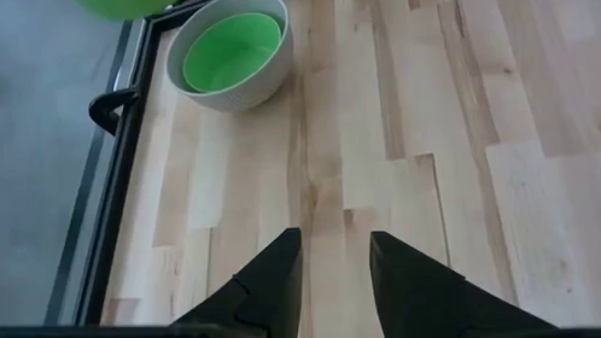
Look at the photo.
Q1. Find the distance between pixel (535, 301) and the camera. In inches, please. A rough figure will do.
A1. about 11 in

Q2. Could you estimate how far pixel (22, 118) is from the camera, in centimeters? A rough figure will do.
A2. about 237 cm

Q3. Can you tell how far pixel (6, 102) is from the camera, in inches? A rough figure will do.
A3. about 99 in

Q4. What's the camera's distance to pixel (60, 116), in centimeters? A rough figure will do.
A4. about 223 cm

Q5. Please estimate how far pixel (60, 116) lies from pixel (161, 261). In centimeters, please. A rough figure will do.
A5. about 222 cm

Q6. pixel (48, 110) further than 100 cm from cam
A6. yes

